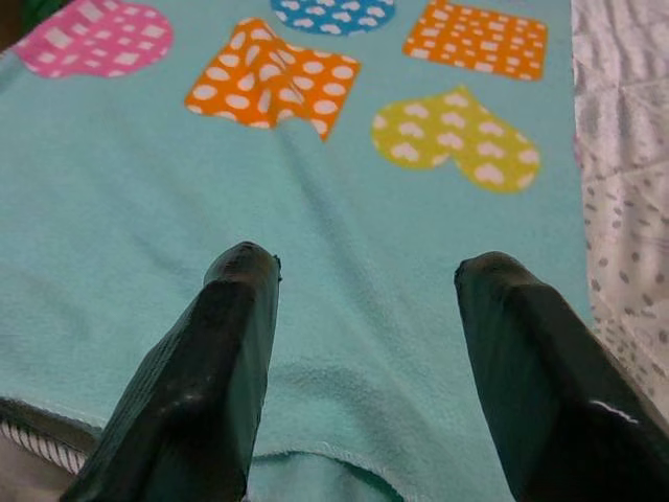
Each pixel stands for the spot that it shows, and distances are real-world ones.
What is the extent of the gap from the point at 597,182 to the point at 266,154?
0.25 m

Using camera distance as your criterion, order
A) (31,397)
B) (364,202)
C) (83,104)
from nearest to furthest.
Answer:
1. (31,397)
2. (364,202)
3. (83,104)

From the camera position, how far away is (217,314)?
2.64 inches

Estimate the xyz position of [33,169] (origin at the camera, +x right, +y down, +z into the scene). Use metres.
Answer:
(-0.199, -0.053, 0.278)

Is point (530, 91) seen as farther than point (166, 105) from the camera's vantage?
Yes

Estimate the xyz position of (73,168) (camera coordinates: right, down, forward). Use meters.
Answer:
(-0.174, -0.054, 0.282)

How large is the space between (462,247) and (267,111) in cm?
18.3

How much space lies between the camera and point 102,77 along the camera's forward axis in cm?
34.8

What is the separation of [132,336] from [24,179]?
0.15m

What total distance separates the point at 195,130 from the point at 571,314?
301mm

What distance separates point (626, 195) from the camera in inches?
12.49

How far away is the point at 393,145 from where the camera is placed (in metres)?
0.32

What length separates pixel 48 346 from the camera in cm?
20.9

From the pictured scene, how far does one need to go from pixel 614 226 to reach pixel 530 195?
2.43 inches

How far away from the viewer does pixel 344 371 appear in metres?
0.21

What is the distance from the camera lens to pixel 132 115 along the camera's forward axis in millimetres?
321

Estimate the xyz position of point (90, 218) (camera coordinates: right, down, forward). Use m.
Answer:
(-0.149, -0.019, 0.257)

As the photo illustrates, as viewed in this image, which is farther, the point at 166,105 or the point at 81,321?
the point at 166,105

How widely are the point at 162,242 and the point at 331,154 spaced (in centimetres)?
13.3

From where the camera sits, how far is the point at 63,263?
0.24 m

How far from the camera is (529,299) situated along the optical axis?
7.3cm

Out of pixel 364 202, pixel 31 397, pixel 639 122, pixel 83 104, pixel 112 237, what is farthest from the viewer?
pixel 639 122

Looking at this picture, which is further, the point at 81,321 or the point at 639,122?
the point at 639,122
